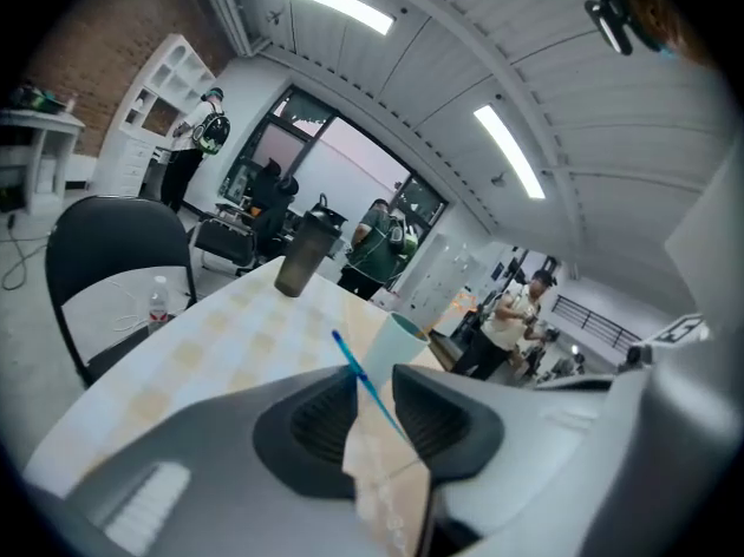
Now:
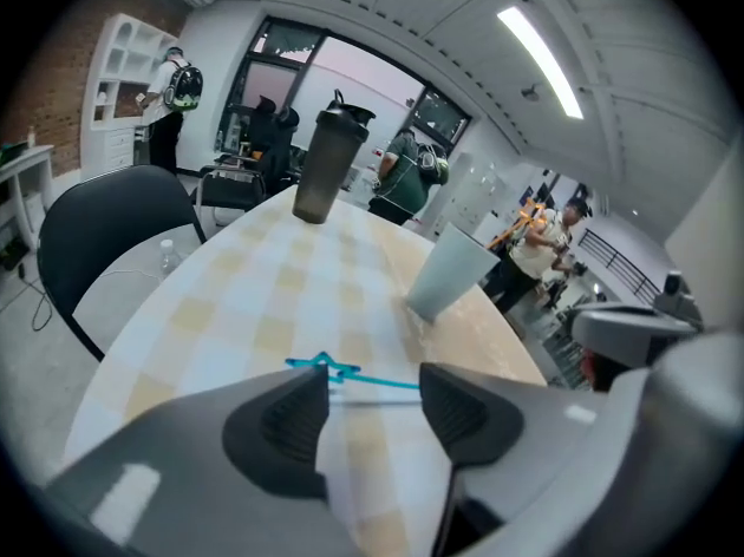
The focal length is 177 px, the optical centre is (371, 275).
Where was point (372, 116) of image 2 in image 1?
[345, 220]
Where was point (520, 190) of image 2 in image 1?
[491, 266]
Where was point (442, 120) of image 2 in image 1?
[423, 204]
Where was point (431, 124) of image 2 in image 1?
[414, 206]
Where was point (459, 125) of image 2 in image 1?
[438, 209]
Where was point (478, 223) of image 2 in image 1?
[452, 298]
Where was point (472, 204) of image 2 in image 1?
[446, 280]
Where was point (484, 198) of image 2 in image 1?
[457, 275]
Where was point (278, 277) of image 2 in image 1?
[253, 340]
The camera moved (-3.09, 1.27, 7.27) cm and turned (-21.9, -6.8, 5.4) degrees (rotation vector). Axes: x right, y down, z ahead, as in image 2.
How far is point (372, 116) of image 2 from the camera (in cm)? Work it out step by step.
Match in image 1: (345, 220)
Lens distortion: too large to triangulate
Estimated depth ≈ 23.3 cm
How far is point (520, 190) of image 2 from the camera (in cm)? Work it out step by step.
Match in image 1: (491, 266)
Lens distortion: too large to triangulate
Estimated depth ≈ 296.6 cm
